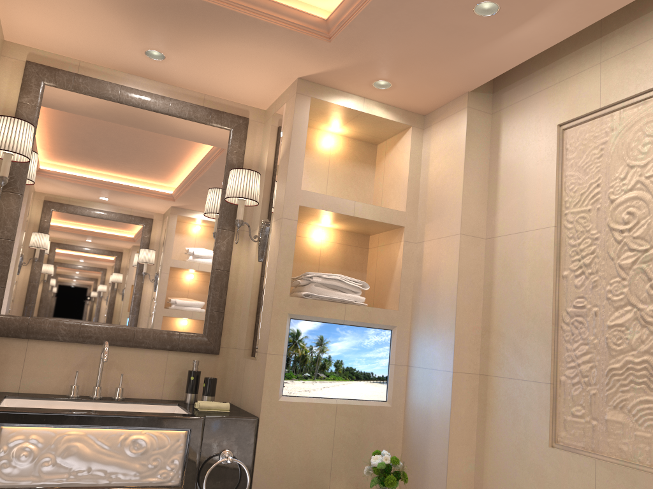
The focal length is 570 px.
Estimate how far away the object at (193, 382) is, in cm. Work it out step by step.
Opposite edges: (196, 360), (190, 404)
True size ≈ 22.3 cm
Apparent size = √((196 − 190)² + (404 − 360)²) = 44 px
Depth = focal length × true size ÷ apparent size = 570 × 22.3 ÷ 44 = 288.9 cm
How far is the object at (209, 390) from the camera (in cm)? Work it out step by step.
Opposite edges: (210, 377), (208, 401)
True size ≈ 11.7 cm
Apparent size = √((210 − 208)² + (401 − 377)²) = 24 px
Depth = focal length × true size ÷ apparent size = 570 × 11.7 ÷ 24 = 277.9 cm
